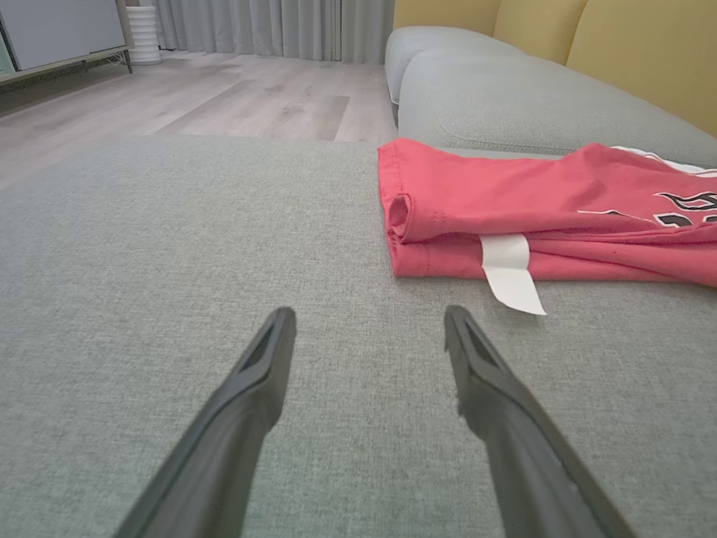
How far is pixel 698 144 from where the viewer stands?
0.601 meters

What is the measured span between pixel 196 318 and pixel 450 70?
0.975 meters

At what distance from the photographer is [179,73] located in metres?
2.545

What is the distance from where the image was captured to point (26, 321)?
0.593 ft

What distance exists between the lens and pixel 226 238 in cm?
23.5

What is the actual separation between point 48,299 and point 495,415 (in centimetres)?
22.2

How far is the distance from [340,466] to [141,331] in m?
0.113

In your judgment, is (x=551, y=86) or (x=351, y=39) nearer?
(x=551, y=86)

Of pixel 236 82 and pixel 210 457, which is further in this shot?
pixel 236 82

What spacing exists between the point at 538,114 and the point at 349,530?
0.699 meters

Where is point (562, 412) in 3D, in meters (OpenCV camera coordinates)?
(0.083, 0.059, 0.149)

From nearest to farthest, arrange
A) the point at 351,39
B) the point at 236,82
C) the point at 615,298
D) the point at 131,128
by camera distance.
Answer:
the point at 615,298 < the point at 131,128 < the point at 236,82 < the point at 351,39

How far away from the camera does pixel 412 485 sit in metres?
0.129

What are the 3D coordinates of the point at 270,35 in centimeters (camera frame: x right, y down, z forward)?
(-74.3, -197.7, 328.5)

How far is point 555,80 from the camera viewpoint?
86.5 cm

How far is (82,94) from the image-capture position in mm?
2012

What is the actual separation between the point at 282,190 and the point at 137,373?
0.561ft

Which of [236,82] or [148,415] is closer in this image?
[148,415]

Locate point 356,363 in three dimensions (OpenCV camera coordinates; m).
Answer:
(-0.001, 0.042, 0.165)

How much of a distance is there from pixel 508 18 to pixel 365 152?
2310mm

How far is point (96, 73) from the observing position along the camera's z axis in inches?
96.05

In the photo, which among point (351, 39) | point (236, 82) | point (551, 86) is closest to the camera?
point (551, 86)

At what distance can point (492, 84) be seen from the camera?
0.784m
